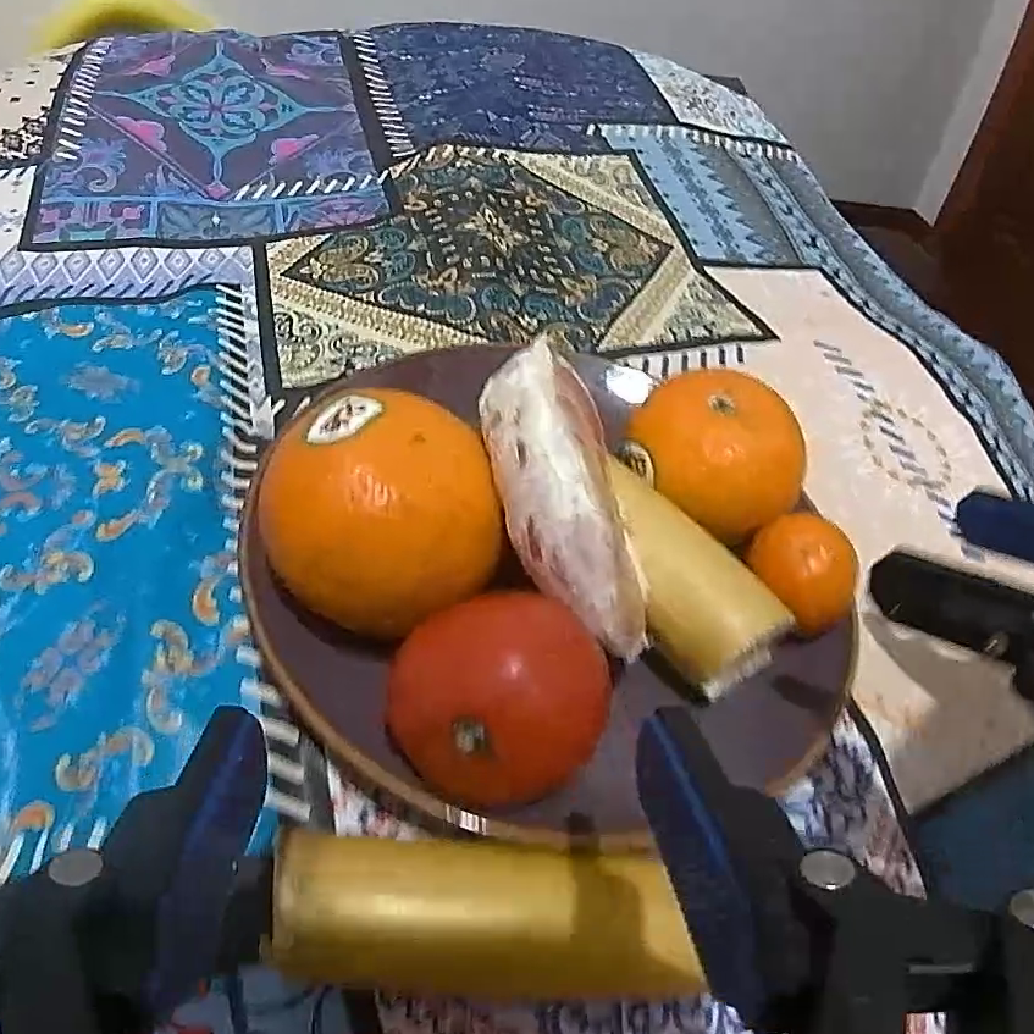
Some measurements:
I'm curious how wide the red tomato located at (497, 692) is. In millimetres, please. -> 48 mm
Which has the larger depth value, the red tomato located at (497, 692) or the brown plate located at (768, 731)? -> the brown plate
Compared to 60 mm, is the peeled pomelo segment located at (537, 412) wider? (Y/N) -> N
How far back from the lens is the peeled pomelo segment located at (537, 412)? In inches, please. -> 7.3 in
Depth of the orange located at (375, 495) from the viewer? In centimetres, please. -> 17.4 cm
